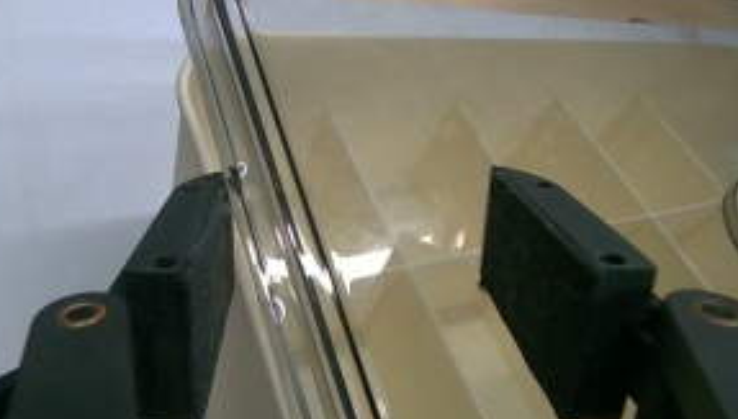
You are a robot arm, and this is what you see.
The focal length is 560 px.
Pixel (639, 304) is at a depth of 7.7 cm.
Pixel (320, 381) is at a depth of 8.3 cm.
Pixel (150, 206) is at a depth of 19.9 cm.
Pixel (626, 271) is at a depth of 7.5 cm.
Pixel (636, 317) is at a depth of 7.7 cm.
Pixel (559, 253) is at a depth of 8.3 cm.
